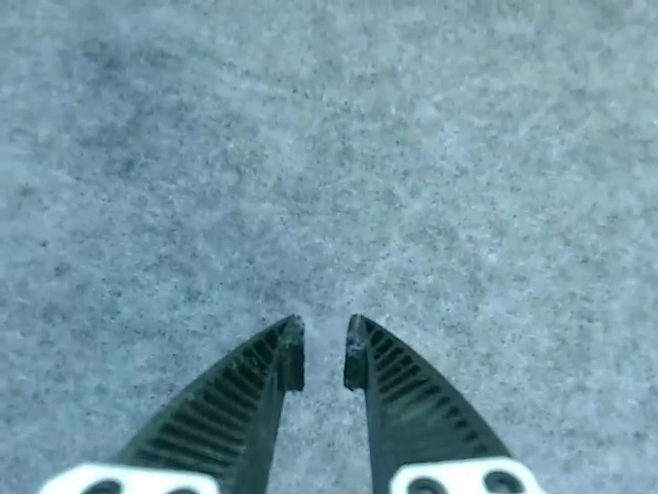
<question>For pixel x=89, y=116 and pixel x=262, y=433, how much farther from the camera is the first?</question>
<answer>7.2 centimeters</answer>
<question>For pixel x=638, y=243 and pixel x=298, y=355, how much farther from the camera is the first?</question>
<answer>3.8 centimeters</answer>
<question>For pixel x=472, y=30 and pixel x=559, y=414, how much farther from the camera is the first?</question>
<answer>2.4 centimeters</answer>
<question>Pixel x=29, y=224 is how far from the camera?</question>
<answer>15.9 centimeters</answer>
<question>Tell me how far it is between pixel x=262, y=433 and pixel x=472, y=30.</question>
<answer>15.6 centimeters</answer>
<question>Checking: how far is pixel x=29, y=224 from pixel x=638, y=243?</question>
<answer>20.8 centimeters</answer>
